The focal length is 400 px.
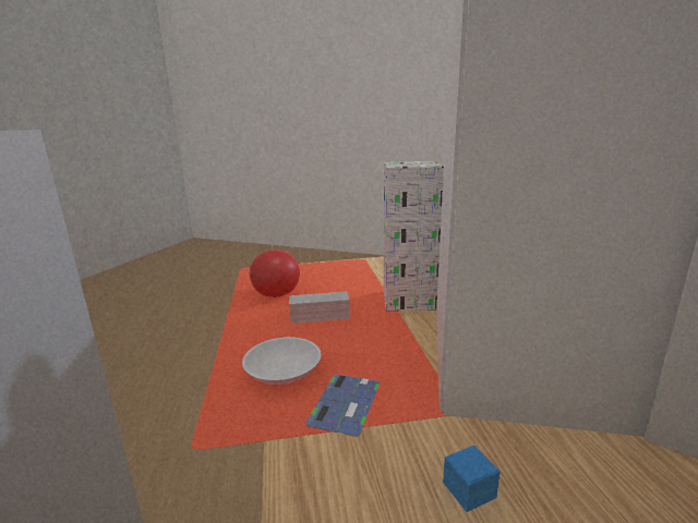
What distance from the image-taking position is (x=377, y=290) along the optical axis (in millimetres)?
689

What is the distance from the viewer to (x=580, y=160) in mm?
298

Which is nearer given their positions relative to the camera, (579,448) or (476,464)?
(476,464)

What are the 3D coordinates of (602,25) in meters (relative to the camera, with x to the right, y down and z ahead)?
(0.170, -0.158, 0.270)

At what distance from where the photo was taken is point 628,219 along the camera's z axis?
1.002 ft

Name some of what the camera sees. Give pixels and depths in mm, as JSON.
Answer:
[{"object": "box", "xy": [411, 234], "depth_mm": 572}, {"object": "block", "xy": [319, 307], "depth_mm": 579}, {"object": "card", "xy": [344, 405], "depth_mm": 409}]

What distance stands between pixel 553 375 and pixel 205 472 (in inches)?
58.42

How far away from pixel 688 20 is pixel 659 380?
0.893ft

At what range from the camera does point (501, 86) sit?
0.29 metres

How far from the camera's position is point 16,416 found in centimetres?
56.9

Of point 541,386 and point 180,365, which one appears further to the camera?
point 180,365

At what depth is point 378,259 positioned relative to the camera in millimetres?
842

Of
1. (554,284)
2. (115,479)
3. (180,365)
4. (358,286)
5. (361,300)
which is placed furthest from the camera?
(180,365)

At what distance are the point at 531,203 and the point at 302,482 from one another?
28.7 cm

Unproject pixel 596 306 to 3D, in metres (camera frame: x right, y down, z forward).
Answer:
(0.203, 0.037, 0.331)

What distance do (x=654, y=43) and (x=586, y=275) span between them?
167 millimetres

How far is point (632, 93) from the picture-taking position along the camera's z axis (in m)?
0.28

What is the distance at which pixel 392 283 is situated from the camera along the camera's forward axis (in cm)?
59.7
